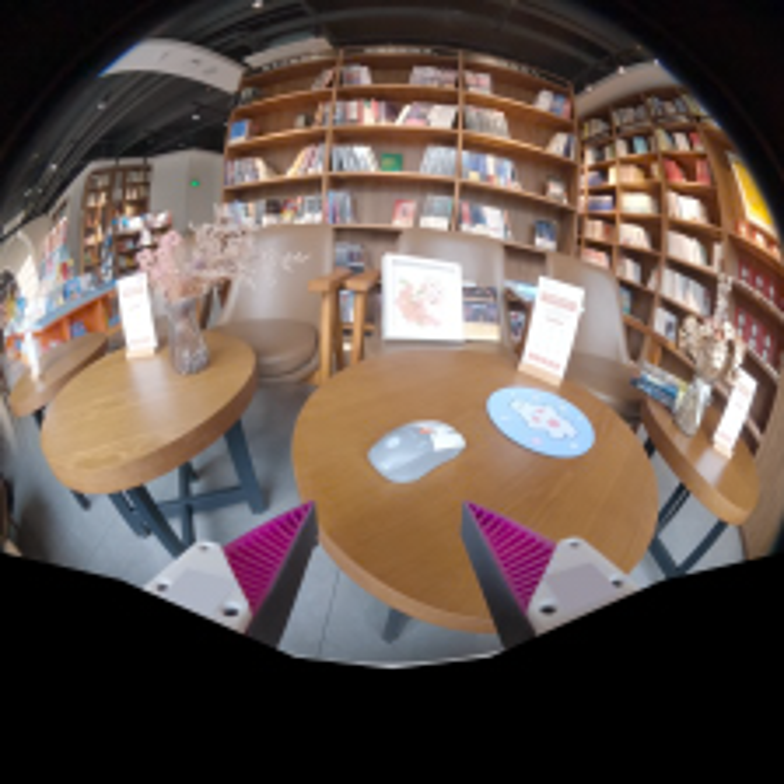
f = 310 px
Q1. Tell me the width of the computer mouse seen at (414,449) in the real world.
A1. 6.3 centimetres

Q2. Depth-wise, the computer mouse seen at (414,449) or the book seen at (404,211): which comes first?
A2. the computer mouse

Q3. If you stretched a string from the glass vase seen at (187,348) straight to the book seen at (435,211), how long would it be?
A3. 177.2 centimetres

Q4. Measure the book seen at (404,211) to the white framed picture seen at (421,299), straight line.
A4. 134.1 centimetres

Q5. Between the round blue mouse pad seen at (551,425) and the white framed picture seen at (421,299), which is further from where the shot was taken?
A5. the white framed picture

